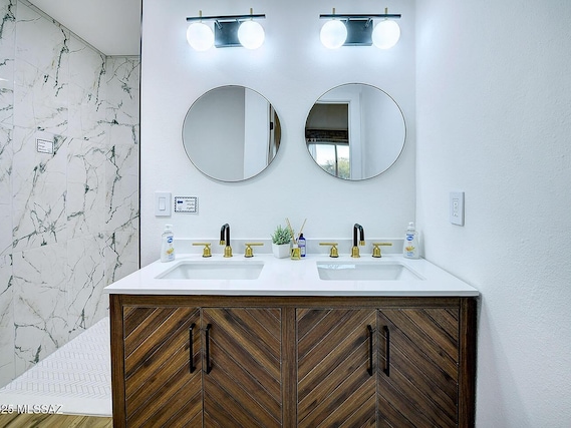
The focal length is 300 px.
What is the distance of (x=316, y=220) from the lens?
5.72ft

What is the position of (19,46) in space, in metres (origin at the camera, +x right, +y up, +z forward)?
(-1.71, 1.08, 2.02)

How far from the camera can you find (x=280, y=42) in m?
1.73

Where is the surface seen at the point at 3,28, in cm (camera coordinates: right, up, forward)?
(-170, 113, 190)

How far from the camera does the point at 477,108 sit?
1084 mm

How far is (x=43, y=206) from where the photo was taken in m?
2.23

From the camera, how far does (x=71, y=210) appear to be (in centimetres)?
251

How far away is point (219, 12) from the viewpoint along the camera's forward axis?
176 centimetres

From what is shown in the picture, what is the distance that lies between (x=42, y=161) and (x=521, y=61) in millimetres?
2772

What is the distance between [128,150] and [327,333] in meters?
2.62

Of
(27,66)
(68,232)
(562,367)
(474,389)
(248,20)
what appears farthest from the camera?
(68,232)

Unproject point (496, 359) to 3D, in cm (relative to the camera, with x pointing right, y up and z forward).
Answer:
(70, -48, 97)

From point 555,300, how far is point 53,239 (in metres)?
2.90

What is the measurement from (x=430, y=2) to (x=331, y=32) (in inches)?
19.8

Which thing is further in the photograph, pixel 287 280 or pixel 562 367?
pixel 287 280

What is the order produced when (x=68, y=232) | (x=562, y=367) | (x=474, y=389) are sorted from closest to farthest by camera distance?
(x=562, y=367)
(x=474, y=389)
(x=68, y=232)

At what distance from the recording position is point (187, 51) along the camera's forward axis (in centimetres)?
175

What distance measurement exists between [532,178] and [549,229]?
0.49ft

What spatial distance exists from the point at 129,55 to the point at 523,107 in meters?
3.16

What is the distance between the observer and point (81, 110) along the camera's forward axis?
2.60 meters

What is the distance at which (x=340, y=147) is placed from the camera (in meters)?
1.71

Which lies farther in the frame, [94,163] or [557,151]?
[94,163]

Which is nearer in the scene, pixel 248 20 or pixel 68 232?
pixel 248 20
